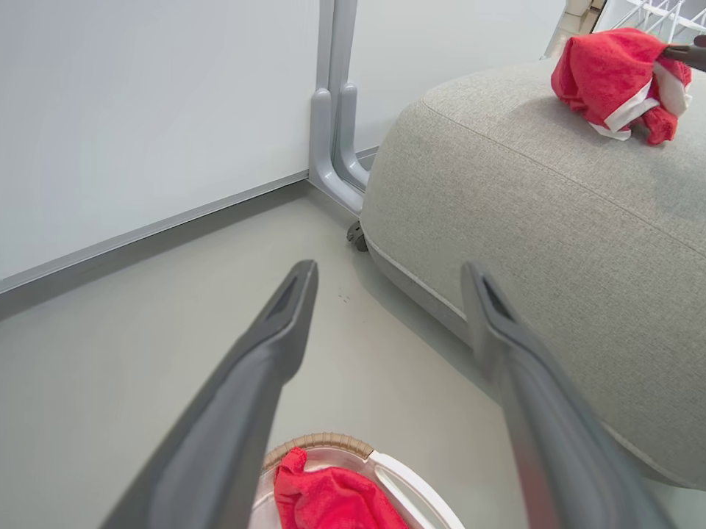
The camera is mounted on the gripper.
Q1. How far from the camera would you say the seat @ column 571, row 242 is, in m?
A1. 0.332

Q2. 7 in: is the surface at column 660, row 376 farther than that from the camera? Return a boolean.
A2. True

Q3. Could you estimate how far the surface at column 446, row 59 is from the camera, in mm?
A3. 822

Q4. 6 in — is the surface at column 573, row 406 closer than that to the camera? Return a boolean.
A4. True

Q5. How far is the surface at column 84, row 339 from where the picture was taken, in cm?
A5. 50.0

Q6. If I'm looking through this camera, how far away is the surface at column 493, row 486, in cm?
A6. 43.5

